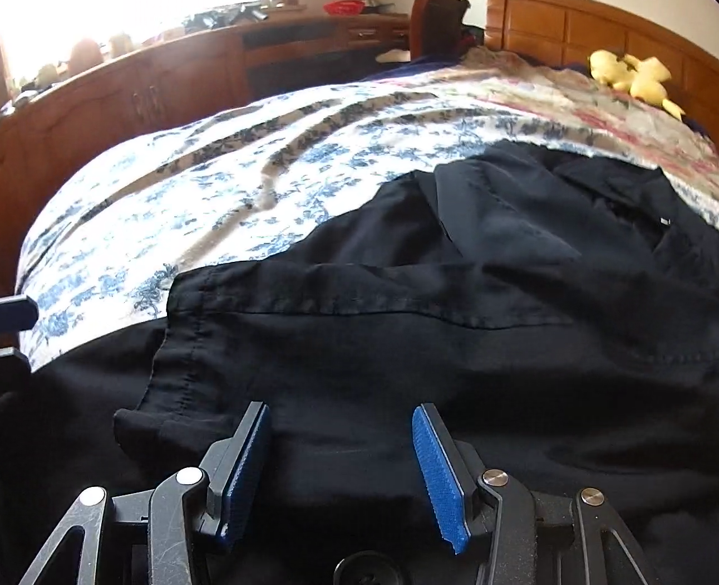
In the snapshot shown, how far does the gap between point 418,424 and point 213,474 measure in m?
0.062

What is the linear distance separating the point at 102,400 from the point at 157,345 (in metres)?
0.038

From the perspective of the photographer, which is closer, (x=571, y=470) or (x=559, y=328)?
(x=571, y=470)

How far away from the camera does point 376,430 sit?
0.358 feet

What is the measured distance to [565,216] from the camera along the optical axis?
22.9cm

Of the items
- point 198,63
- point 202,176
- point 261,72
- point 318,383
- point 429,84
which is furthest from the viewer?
point 261,72

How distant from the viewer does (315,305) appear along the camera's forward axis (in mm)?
138

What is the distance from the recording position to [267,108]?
2.074 ft

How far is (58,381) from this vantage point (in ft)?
0.357

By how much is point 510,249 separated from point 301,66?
4.524ft

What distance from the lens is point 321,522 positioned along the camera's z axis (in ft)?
0.275

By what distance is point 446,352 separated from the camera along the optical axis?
123mm

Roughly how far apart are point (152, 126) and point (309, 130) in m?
0.763

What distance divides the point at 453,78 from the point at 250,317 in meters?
1.035

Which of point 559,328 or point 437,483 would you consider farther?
point 559,328

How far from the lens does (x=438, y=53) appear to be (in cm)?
109.9

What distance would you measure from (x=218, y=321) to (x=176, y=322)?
0.022 m

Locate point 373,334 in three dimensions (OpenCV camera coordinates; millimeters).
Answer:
(5, 16, 130)

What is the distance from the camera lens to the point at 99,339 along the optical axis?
13.5cm

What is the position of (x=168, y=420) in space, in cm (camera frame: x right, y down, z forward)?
(-6.8, 4.5, 10.2)

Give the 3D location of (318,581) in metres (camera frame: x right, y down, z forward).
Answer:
(-0.011, 0.082, 0.072)

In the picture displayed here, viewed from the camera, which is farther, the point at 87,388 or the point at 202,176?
the point at 202,176

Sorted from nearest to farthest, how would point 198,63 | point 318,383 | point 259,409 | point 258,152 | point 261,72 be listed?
point 259,409
point 318,383
point 258,152
point 198,63
point 261,72
